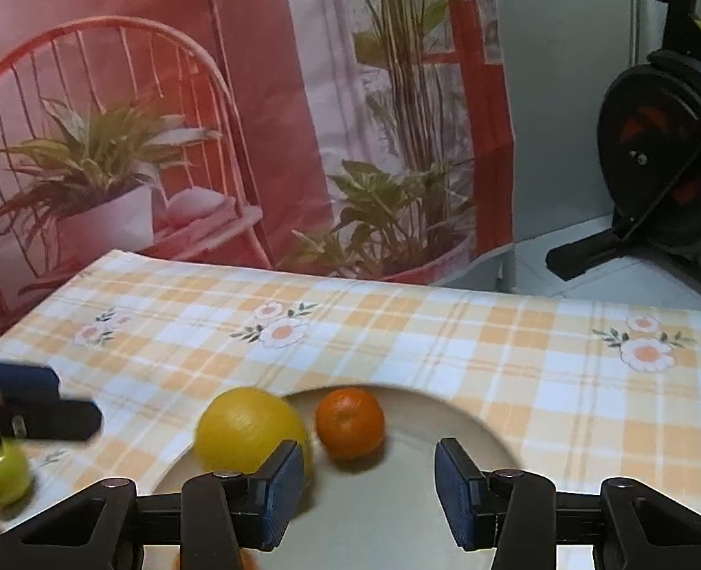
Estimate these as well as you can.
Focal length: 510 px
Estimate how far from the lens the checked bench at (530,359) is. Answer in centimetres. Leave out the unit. 31.8
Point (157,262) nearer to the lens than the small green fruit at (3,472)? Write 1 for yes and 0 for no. 0
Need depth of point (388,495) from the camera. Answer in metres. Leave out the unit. 0.244
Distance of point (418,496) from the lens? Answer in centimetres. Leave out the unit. 23.8
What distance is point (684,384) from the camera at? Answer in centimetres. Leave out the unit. 26.5
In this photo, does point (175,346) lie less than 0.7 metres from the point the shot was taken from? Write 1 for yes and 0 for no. 1
